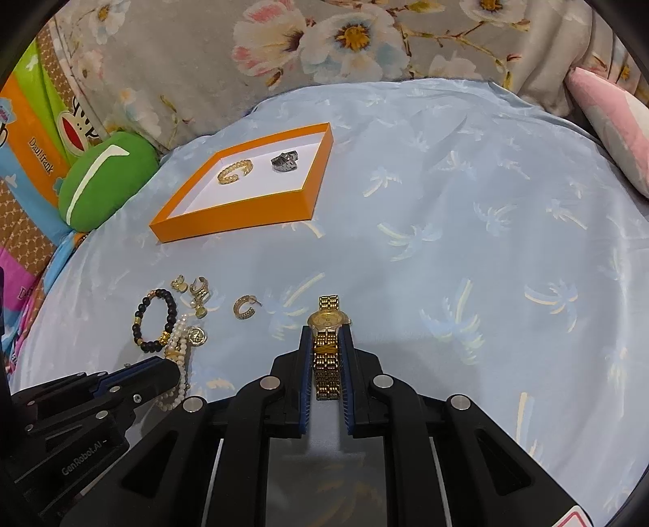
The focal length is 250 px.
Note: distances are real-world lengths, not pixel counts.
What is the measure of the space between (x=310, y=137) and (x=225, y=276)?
264 mm

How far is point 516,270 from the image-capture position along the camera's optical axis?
0.136m

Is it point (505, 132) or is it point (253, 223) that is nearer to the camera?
point (253, 223)

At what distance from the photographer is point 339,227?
0.205 m

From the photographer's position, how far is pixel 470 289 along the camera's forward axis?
138 mm

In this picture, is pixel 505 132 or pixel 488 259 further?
pixel 505 132

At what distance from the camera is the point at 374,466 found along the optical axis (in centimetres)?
8.8

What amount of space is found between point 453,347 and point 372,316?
51 millimetres

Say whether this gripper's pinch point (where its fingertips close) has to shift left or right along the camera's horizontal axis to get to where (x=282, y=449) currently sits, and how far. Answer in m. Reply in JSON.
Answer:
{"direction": "left", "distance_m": 0.023}

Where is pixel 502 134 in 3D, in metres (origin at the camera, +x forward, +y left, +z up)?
(0.271, -0.271, 0.213)

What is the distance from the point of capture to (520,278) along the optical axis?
13.1 cm

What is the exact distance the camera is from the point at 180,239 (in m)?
0.263

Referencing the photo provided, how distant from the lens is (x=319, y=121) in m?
0.383

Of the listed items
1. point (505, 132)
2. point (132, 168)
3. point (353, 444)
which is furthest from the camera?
point (132, 168)

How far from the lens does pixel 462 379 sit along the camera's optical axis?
10.5cm

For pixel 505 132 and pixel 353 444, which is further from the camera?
pixel 505 132

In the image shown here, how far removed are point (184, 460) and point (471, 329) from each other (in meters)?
0.143

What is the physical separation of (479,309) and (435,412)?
85 millimetres

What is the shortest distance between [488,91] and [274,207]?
0.538 metres

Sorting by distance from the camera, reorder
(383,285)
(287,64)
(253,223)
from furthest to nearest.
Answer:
(287,64) > (253,223) > (383,285)

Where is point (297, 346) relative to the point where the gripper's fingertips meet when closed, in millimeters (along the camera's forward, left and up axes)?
(13, 18, -7)

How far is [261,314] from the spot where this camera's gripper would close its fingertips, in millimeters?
57

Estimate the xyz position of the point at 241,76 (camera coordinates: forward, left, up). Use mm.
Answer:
(415, 192, 444)

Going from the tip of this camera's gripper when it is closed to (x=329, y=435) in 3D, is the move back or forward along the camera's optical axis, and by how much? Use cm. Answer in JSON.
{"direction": "back", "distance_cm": 2.6}

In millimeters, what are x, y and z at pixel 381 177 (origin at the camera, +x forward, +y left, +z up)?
(246, -58, 100)

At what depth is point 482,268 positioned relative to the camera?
145 millimetres

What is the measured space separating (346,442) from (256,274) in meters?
0.136
